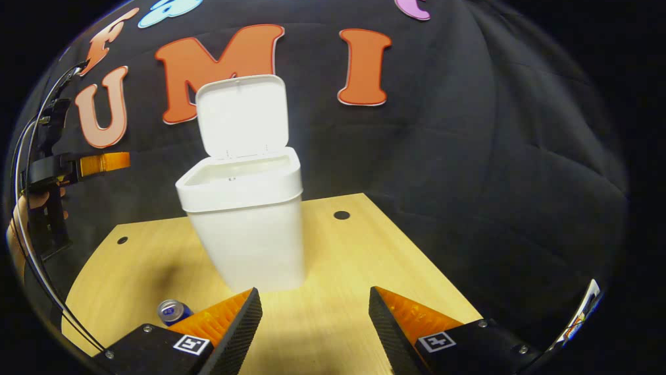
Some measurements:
how much farther point <362, 292> is than the pop can @ <173, 311> (cm) = 19
how much farther point <399, 181> is than the white bin @ <247, 230> (cm) = 47
how much farther the desk @ <343, 276> is than point <260, 220> (cm) = 13
how much farther point <426, 113> is than point <276, 165> (cm) = 19
how much farther point <168, 230> is than point <323, 287> (cm) = 14
3D dist the white bin @ <247, 230> to the pop can @ <173, 311> (cm) = 20
